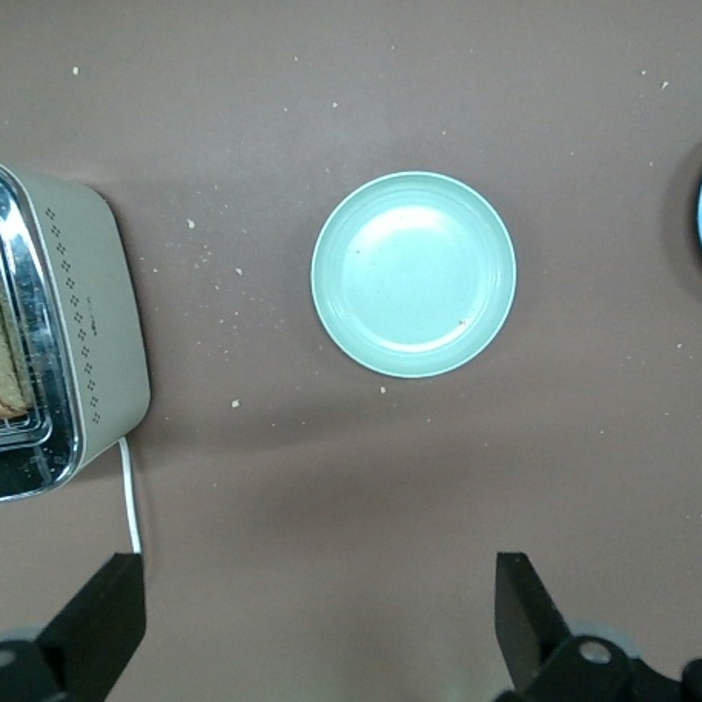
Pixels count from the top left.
Operator: How far must the end effector travel sideways and vertically to aim directly at the toaster at (96, 326)? In millimeters, please.
Robot: 202 millimetres left and 46 millimetres up
